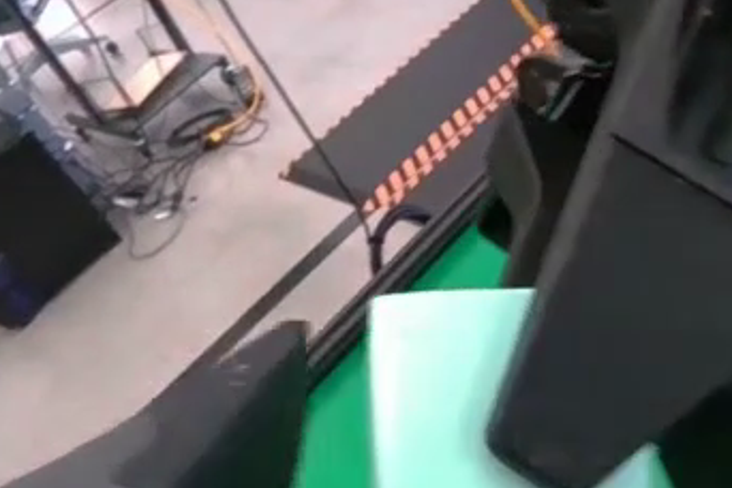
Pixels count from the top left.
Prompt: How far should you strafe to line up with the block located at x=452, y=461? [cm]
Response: 0.6 cm left

